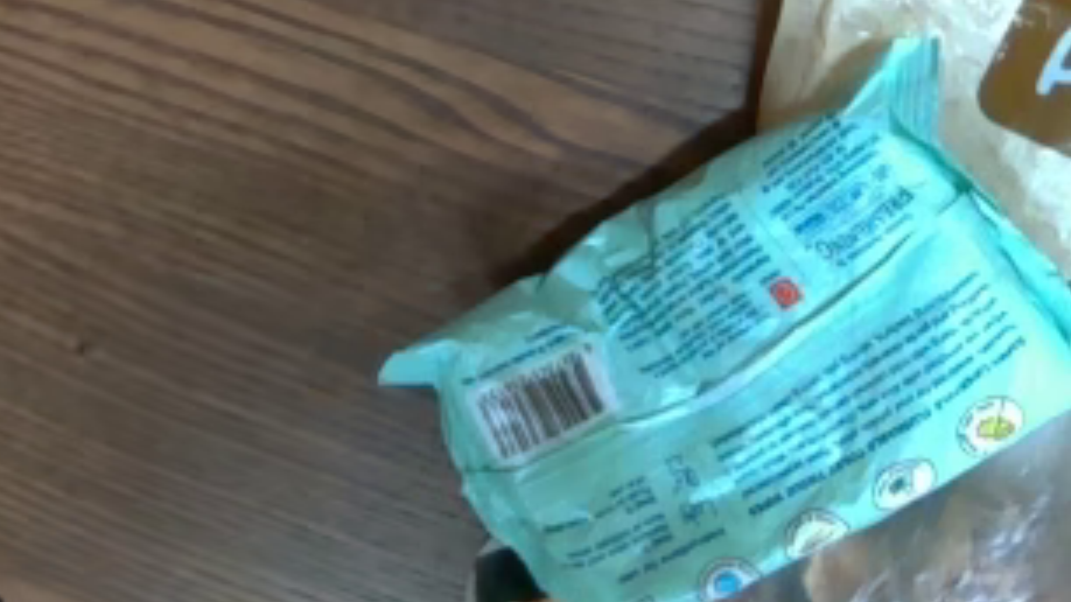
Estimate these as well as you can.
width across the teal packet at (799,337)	7.2 centimeters
